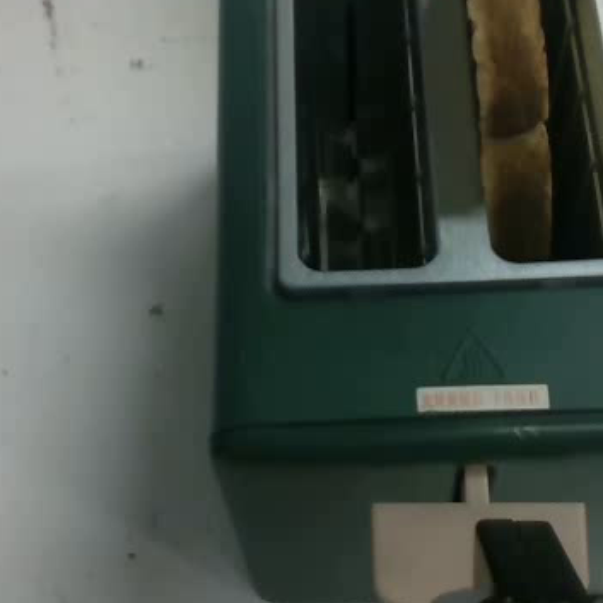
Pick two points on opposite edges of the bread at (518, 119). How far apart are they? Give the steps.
True size ≈ 1.6 cm
Endpoints: (478, 123), (549, 117)
Apparent size = √((549 - 478)² + (123 - 117)²) = 71 px
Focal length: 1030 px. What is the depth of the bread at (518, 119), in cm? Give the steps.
Depth = focal length · true size / apparent size = 1030 · 1.6 / 71 = 23.2 cm
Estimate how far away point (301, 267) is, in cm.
25.2
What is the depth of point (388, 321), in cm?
24.5
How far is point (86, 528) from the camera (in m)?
0.397
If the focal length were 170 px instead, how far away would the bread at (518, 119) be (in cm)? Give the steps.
Depth = focal length · true size / apparent size = 170 · 1.6 / 71 = 3.8 cm
